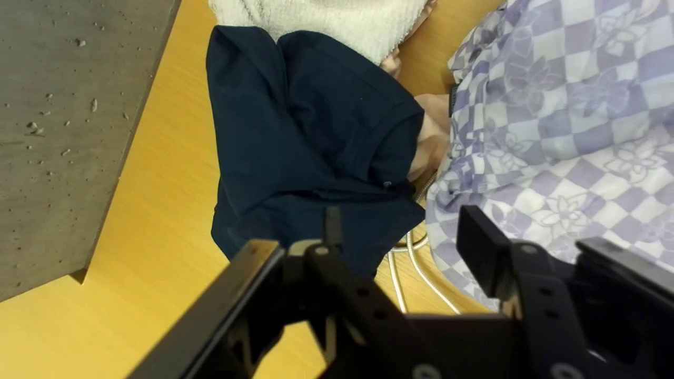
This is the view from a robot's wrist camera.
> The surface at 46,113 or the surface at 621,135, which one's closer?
surface at 621,135
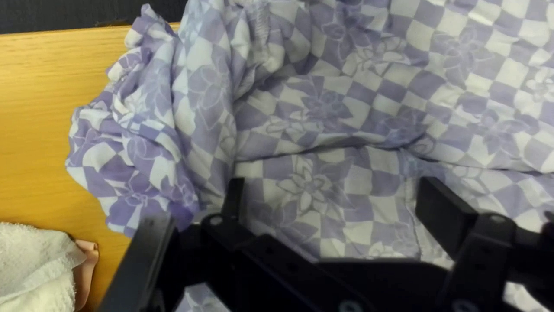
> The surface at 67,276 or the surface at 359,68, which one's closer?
surface at 359,68
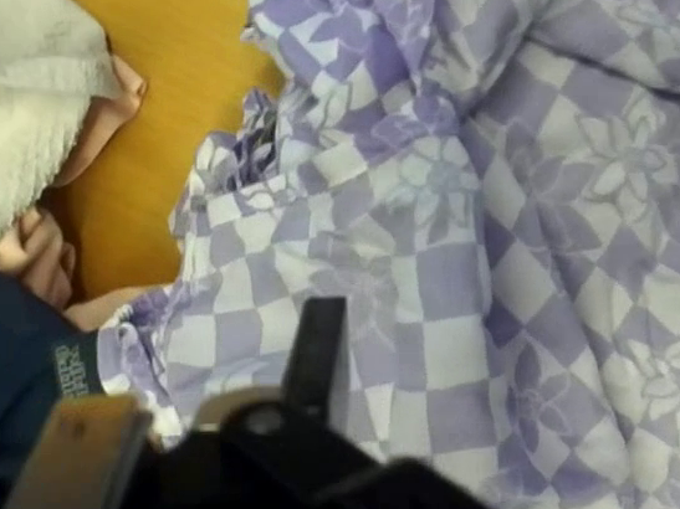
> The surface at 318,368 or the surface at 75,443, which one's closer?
surface at 75,443
